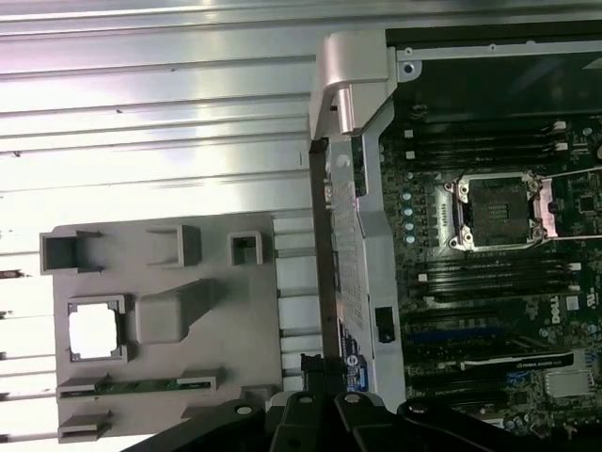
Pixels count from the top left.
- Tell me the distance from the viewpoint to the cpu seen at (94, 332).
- 346 mm
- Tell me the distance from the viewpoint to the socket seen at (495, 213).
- 362 mm
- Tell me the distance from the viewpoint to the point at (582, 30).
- 217 mm
